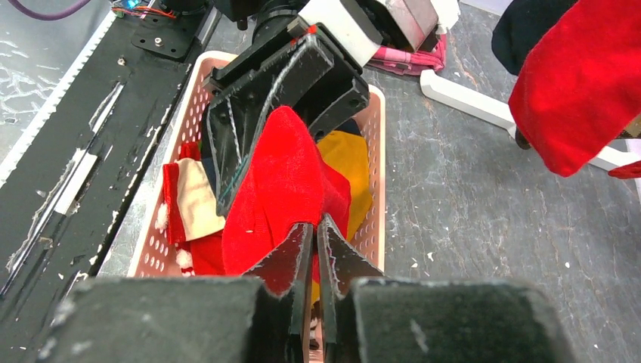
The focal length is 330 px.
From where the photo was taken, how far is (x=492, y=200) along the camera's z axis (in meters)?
0.455

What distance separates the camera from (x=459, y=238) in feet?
1.381

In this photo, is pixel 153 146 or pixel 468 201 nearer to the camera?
pixel 153 146

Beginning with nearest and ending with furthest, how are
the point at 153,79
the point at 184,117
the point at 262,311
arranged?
the point at 262,311 → the point at 184,117 → the point at 153,79

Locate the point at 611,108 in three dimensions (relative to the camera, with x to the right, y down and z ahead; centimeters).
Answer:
(17.4, -4.4, 19.3)

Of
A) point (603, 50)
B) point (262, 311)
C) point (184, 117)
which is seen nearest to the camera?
point (262, 311)

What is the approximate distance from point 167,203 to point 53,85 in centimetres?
24.6

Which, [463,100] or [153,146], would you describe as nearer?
[153,146]

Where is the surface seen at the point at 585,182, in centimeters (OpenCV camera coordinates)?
(41.6, 0.0, 50.5)

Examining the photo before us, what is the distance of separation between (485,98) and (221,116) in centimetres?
43.0

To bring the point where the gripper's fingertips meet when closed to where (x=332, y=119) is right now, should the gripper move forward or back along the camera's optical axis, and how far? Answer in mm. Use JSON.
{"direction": "forward", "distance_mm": 76}

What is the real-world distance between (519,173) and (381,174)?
27.8cm

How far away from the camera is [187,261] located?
1.031 feet

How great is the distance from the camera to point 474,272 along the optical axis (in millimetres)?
406

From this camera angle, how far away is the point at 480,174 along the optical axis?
1.536ft

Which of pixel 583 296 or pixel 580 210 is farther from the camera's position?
pixel 580 210

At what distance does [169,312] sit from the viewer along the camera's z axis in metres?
0.032

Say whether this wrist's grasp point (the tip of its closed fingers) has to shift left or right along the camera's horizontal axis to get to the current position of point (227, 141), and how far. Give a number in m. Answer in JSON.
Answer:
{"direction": "left", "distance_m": 0.063}

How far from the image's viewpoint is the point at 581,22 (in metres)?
0.188

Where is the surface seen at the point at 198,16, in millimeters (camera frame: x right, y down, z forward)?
(-169, -234, 456)

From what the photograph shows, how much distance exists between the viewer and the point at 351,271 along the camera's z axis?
82 mm

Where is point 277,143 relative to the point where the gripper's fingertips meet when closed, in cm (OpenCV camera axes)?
(-1.8, -3.6, 0.8)

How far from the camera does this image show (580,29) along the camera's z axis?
189 mm

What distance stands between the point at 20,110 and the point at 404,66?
19.31 inches

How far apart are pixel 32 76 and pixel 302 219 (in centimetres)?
43.6

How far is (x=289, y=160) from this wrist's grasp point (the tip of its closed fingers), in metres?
0.029

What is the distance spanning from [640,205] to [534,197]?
198mm
